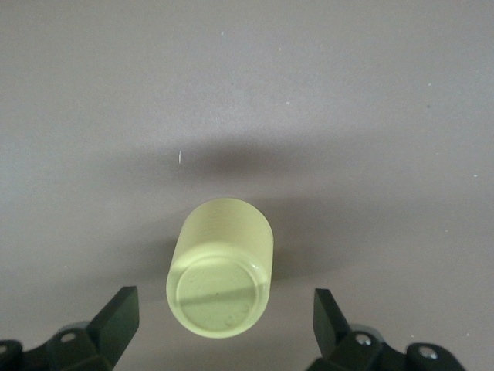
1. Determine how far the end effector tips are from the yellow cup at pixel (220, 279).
1.5 cm
